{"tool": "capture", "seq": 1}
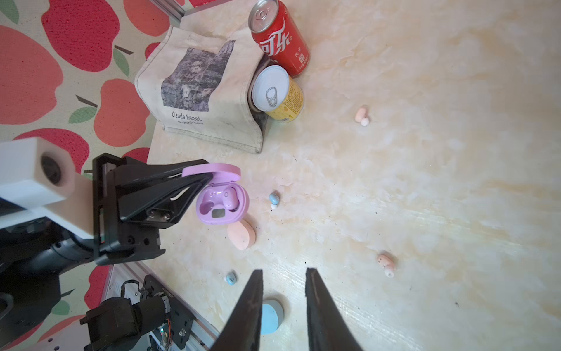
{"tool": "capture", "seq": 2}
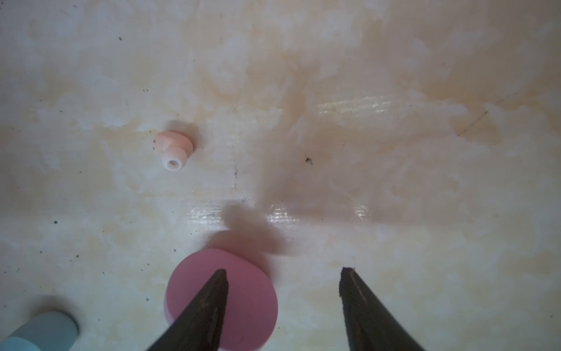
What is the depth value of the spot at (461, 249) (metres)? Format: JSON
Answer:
{"estimate_m": 0.123}
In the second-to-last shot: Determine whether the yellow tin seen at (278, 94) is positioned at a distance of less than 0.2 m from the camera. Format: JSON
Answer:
{"estimate": false}
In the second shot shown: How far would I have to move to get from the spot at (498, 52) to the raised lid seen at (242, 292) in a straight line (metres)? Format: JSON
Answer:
{"estimate_m": 0.177}
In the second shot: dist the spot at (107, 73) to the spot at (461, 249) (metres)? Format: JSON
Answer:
{"estimate_m": 0.239}
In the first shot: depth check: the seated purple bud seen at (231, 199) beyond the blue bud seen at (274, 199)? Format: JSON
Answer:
{"estimate": false}
